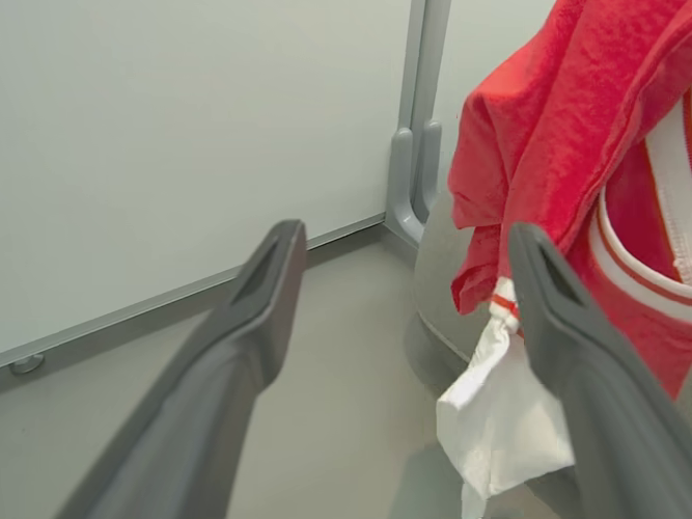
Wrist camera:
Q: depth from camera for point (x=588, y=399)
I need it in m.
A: 0.071 m
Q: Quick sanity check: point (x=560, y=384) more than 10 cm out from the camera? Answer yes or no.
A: No
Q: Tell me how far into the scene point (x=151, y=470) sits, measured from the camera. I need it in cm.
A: 6.4 cm
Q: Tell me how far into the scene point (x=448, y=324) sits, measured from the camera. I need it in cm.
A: 59.4 cm
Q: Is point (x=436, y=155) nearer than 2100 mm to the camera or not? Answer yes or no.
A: Yes
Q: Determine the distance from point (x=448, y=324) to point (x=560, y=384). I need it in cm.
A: 52.3 cm
